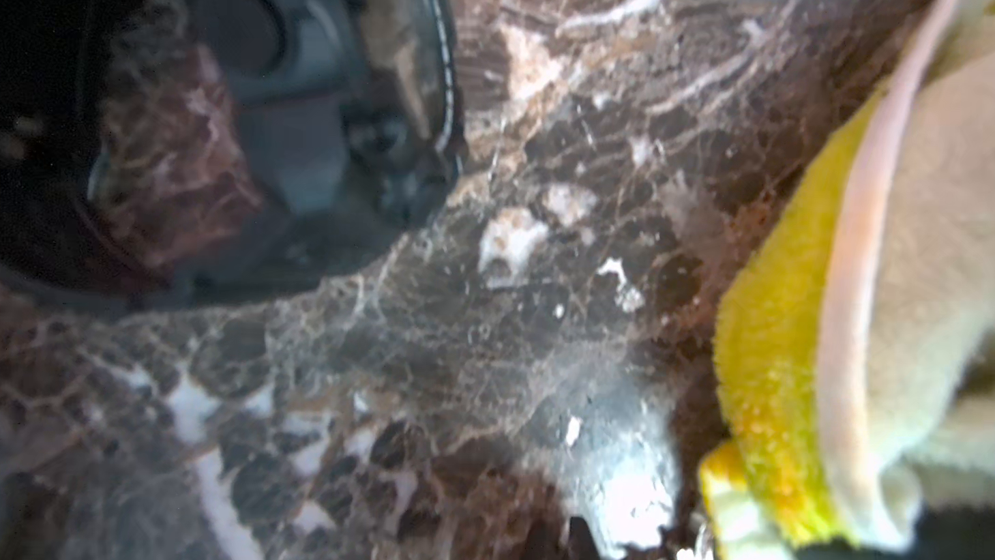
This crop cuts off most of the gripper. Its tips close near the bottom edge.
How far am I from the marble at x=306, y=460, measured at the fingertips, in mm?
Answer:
52 mm
